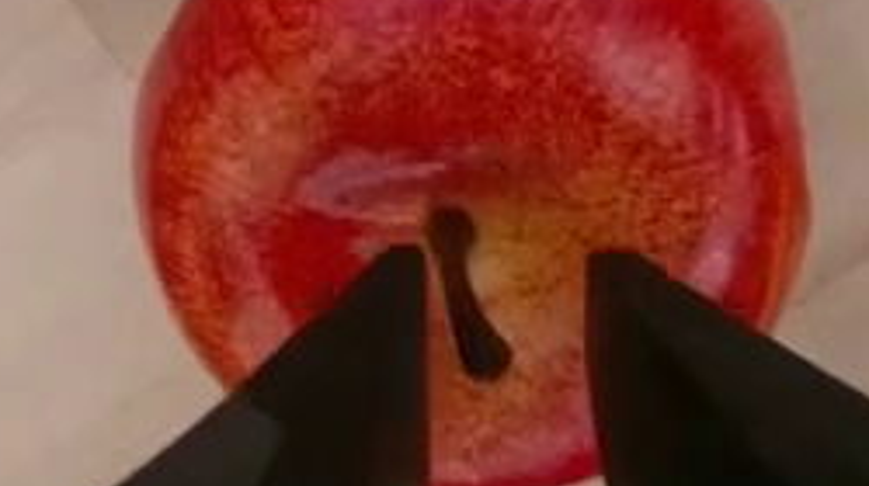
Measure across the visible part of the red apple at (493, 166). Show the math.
True size ≈ 6.9 cm
Endpoints: (186, 3), (772, 314)
Size in pixels = √((772 - 186)² + (314 - 3)²) = 663 px
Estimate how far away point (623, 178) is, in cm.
10.8
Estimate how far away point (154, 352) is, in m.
0.189
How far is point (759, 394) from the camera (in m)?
0.073
